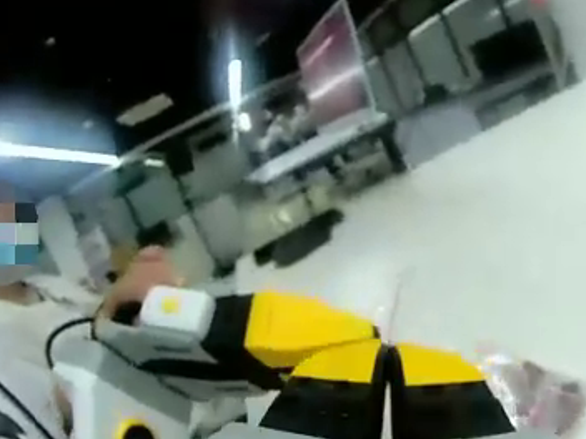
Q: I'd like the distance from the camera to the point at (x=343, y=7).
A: about 564 mm
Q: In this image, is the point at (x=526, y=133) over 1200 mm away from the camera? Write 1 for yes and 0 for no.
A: 0
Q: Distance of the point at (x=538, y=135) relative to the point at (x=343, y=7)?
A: about 437 mm
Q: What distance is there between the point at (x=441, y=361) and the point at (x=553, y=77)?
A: about 2881 mm
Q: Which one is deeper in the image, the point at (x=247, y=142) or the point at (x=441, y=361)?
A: the point at (x=247, y=142)
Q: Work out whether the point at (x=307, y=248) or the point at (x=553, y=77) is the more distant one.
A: the point at (x=553, y=77)
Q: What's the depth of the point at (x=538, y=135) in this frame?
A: about 511 mm
